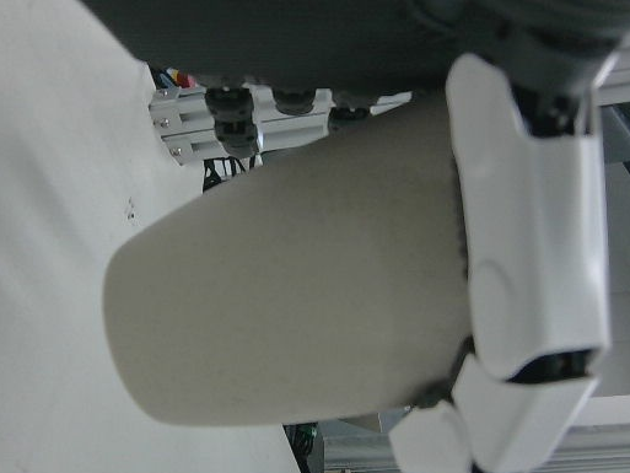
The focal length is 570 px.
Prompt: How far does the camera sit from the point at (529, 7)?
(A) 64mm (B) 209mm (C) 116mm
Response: (A)

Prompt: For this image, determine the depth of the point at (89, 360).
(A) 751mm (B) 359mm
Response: (B)

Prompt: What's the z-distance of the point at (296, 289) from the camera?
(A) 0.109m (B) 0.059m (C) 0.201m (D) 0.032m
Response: (A)

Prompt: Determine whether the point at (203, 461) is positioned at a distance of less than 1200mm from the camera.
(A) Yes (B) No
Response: (A)

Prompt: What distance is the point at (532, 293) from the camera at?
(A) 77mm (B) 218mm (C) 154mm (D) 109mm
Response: (A)

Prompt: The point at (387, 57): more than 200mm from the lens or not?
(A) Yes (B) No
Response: (B)

